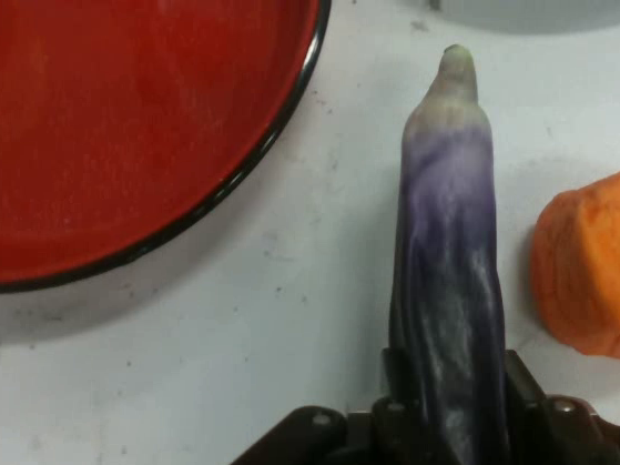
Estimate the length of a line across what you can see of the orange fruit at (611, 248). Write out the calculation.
Physical span: about 6.1 cm
Edge pixels: (611, 175), (611, 357)
Apparent span = 357 - 175 = 182 px
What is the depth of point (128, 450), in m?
0.257
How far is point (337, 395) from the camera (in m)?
0.252
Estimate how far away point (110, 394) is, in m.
0.262
